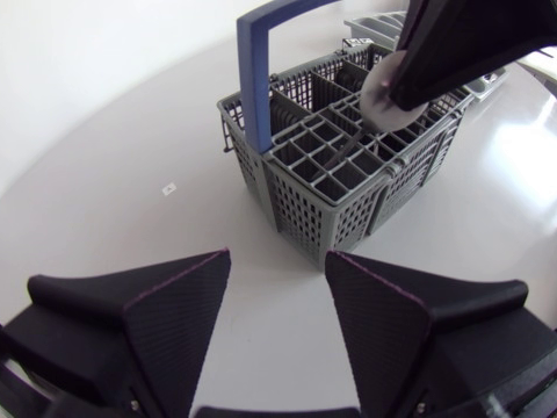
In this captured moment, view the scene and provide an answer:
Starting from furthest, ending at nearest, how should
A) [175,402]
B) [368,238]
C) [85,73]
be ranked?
[85,73]
[368,238]
[175,402]

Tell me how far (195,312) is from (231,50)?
0.65m

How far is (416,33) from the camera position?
6.7 centimetres

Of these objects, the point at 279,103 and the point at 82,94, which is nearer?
the point at 279,103

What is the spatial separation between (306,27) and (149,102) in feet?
1.57

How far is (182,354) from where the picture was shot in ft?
0.20

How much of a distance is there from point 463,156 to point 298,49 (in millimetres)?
423

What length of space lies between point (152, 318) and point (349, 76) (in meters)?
0.29

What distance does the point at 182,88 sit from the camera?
47.0 centimetres

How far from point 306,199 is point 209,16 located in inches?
24.87

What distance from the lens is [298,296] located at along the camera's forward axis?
0.24 m

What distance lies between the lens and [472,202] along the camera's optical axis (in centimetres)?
26.4

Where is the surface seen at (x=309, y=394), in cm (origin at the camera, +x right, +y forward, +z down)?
(2.6, 18.5, 16.0)

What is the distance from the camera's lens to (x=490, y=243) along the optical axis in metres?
0.23

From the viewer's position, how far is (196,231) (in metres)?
0.28

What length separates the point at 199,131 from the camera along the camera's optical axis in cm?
38.2

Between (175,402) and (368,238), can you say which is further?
(368,238)

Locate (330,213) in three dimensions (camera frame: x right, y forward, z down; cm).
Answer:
(3.2, 16.1, 0.3)

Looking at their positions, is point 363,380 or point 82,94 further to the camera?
point 82,94

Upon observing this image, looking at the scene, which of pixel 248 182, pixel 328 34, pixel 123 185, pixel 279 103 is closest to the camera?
pixel 279 103

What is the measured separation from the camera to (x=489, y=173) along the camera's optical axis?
284 mm

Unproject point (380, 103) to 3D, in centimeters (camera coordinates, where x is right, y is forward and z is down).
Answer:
(3.9, 8.8, -3.9)

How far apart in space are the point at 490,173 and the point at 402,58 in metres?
0.33
